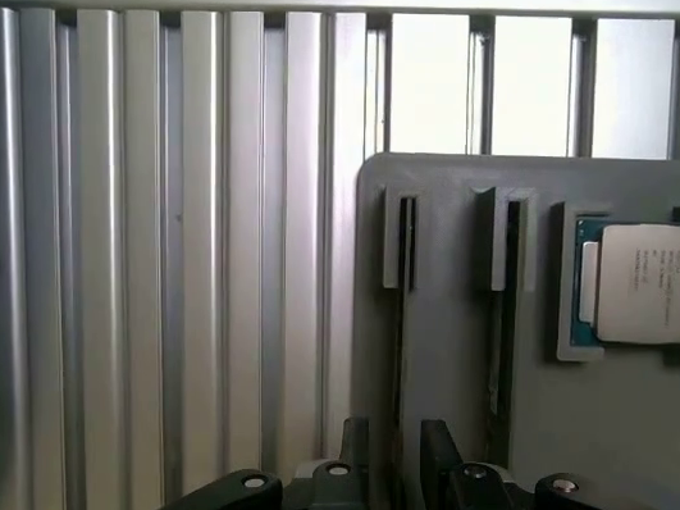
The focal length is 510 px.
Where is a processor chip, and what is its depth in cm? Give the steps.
Location: (651, 263)
Endpoints: (647, 344), (654, 225)
Size in the image = sqrt((654 - 647)^2 + (344 - 225)^2) = 119 px
Actual size: about 4.2 cm
Depth = focal length * actual size / size in the image = 510 * 4.2 / 119 = 18.0 cm
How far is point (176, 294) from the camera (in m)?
0.203
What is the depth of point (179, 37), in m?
0.199
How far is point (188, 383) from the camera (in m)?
0.203
